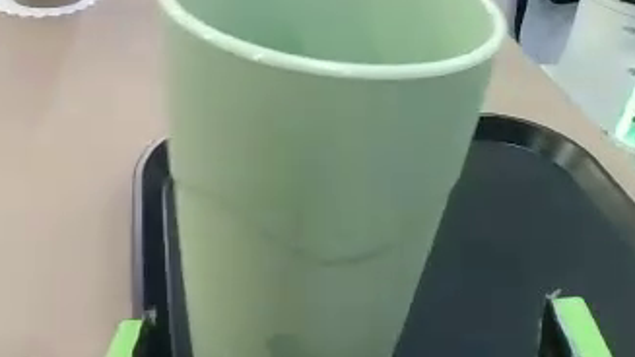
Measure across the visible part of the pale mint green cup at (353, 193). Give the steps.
Physical size ≈ 7.1 cm
Opposite edges: (177, 208), (452, 185)
Size in the image = √((452 - 177)² + (208 - 185)²) = 276 px
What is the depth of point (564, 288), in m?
0.320
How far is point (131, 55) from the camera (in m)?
0.469
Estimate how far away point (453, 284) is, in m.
0.315
